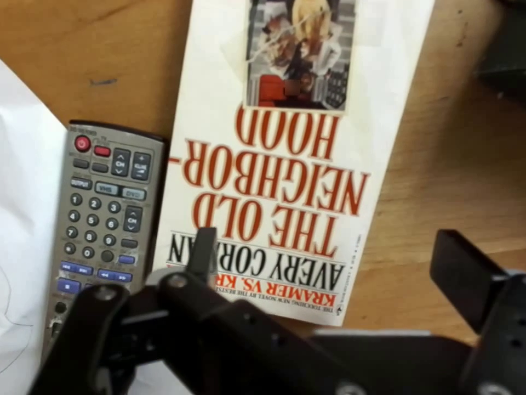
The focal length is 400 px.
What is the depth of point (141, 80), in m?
0.21
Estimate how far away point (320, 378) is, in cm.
7.2
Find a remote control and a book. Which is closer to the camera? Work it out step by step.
Remote control: at (114, 168), depth: about 20.7 cm
Book: at (299, 65), depth: about 18.7 cm
Depths: 18.7 < 20.7
Closer: book
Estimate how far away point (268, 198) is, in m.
0.20
